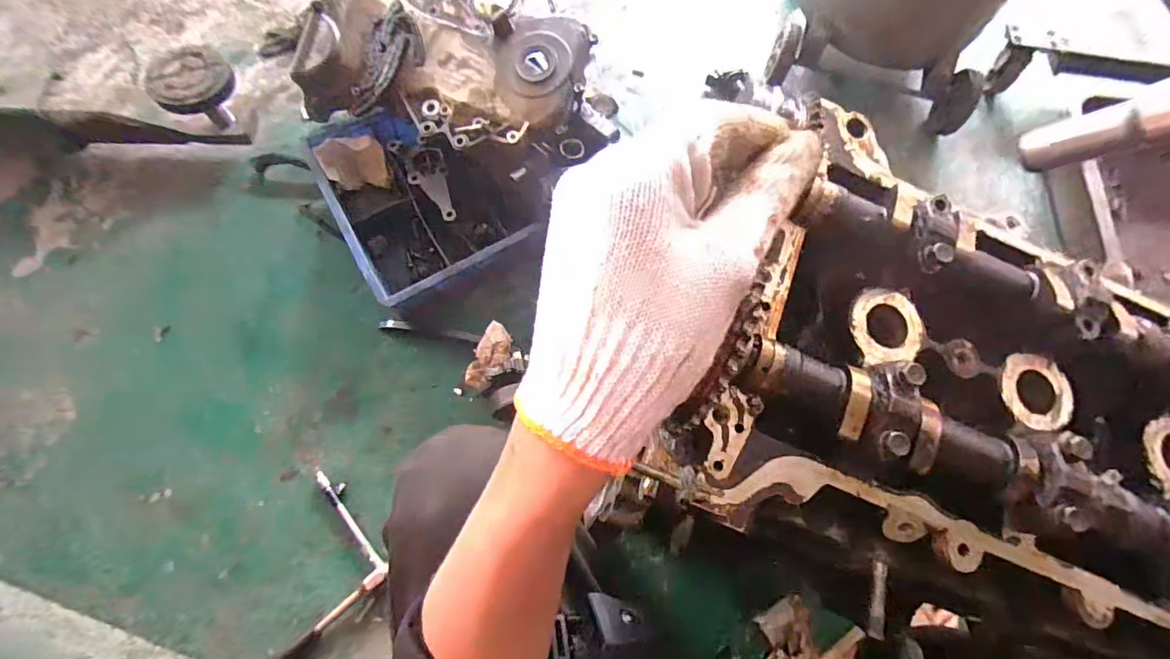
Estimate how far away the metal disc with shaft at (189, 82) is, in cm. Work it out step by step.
Endpoints: (143, 84), (235, 84)
Physical span ≈ 15.0 cm
Span in the image = 235 - 143 = 92 px
Focal length ≈ 500 px
Distance = focal length × physical span / span in the image = 500 × 15.0 / 92 = 81.5 cm
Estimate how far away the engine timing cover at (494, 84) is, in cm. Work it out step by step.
Endpoints: (399, 76), (583, 76)
Physical span ≈ 27.4 cm
Span in the image = 583 - 399 = 184 px
Distance = focal length × physical span / span in the image = 500 × 27.4 / 184 = 74.5 cm
